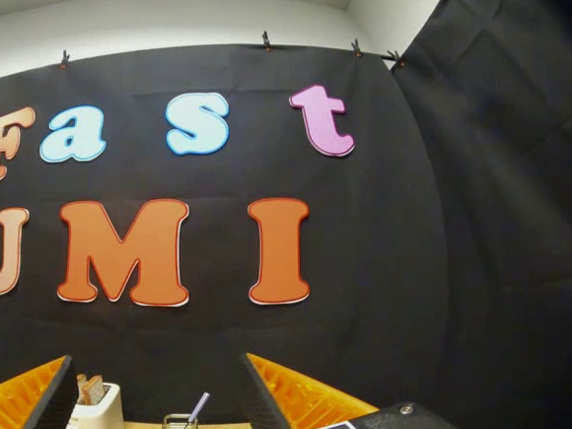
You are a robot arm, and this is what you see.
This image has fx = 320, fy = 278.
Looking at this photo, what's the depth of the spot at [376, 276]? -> 82.3 cm
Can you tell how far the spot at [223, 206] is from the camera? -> 78.4 cm
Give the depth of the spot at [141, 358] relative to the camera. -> 63.8 cm
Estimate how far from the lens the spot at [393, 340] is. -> 78.4 cm
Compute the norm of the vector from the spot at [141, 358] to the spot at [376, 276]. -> 63.1 cm
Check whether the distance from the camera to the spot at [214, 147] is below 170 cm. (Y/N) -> Y
